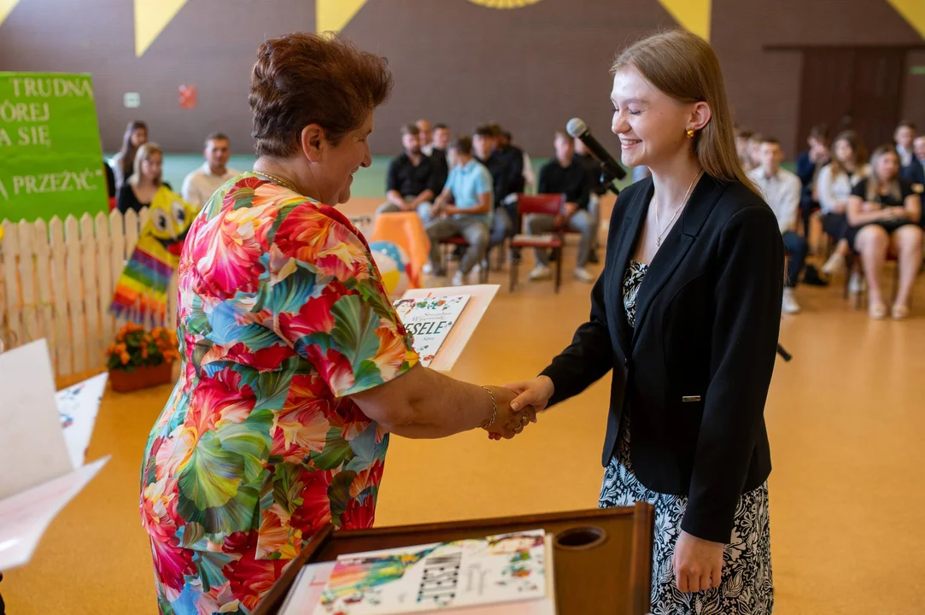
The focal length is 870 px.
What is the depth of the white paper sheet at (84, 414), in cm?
112.3
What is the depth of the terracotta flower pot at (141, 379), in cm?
510.9
